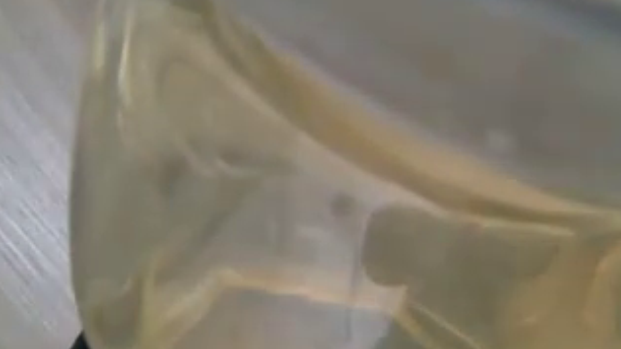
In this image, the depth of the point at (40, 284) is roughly 382 mm.
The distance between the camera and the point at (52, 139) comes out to 411 mm.
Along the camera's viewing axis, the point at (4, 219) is 382 mm out.
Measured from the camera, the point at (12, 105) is 403 mm away.
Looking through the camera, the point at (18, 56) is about 413 mm away.
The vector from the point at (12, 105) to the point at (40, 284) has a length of 112 mm.
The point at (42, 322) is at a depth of 377 mm.
